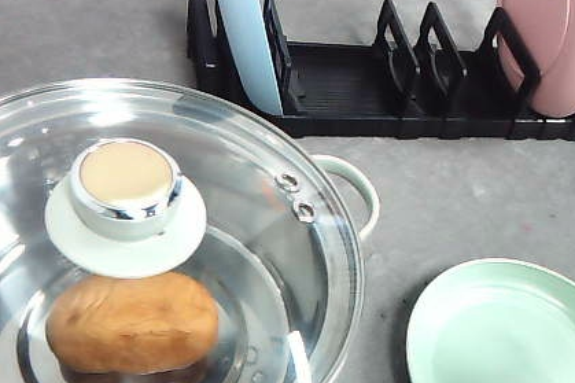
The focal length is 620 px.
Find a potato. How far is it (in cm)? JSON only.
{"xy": [109, 324], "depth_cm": 33.8}
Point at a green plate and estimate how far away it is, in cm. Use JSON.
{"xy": [508, 341], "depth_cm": 51.1}
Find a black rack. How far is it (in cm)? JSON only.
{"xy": [386, 87], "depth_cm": 64.4}
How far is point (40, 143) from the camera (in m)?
0.360
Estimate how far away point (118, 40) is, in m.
0.606
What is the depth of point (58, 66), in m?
0.569
